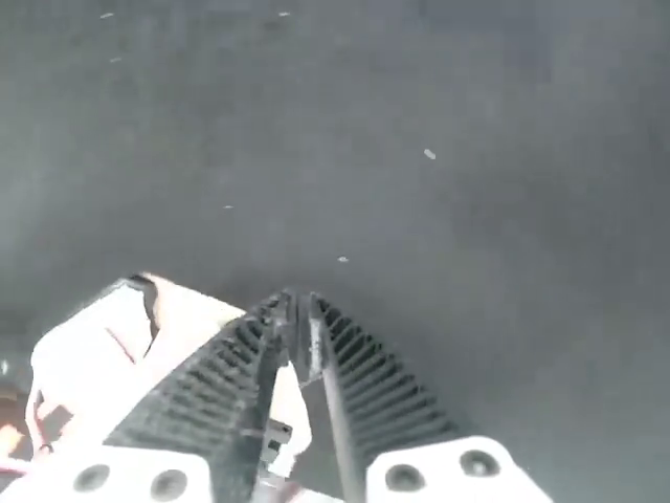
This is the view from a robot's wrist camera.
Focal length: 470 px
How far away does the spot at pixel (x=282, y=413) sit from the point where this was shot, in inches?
9.3 inches
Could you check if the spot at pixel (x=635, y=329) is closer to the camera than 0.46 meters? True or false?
True
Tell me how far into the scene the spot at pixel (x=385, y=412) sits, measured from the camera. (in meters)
0.090 meters
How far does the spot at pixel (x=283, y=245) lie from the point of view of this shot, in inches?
8.2 inches
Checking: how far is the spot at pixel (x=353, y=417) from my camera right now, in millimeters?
89 millimeters
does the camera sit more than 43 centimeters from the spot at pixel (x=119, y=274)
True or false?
False
